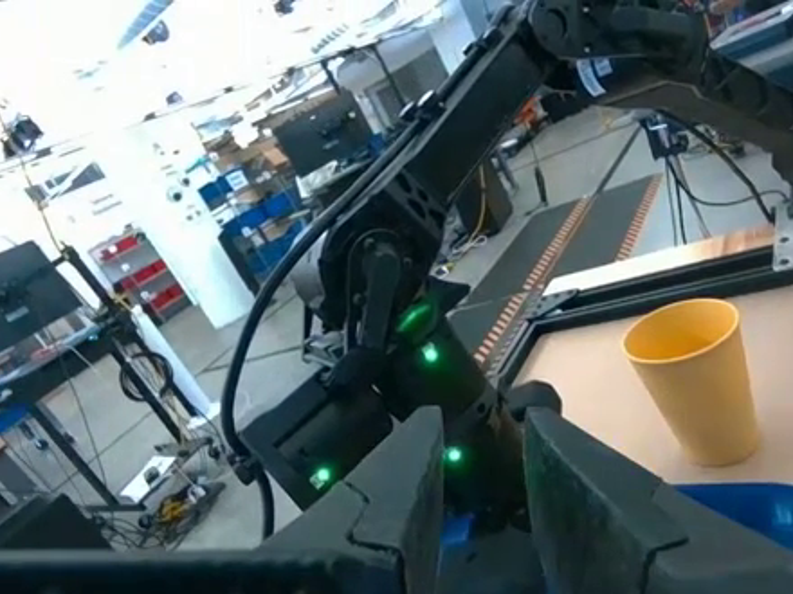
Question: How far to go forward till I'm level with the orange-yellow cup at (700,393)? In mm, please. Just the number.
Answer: 271

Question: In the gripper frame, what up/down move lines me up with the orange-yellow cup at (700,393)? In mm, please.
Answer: down by 125

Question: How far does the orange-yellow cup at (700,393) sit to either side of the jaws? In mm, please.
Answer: right by 177

